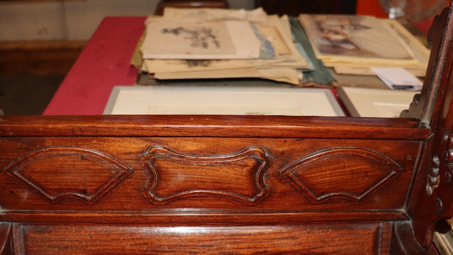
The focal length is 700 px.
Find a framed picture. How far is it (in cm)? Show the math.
Position in the image: (221, 100)
Edge pixels: (109, 100), (337, 102)
Apparent size = sqrt((337 - 109)^2 + (102 - 100)^2) = 228 px
Actual size ≈ 28.8 cm
Depth = focal length * actual size / apparent size = 700 * 28.8 / 228 = 88.4 cm
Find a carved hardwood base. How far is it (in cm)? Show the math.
Position in the image: (201, 244)
Edge pixels: (17, 247), (387, 247)
Apparent size = 387 - 17 = 370 px
Actual size ≈ 39.3 cm
Depth = focal length * actual size / apparent size = 700 * 39.3 / 370 = 74.4 cm
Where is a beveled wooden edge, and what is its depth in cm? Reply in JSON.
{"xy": [204, 127], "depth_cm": 67.8}
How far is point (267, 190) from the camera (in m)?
0.72
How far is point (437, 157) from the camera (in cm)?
70.0
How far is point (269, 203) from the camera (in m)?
0.73
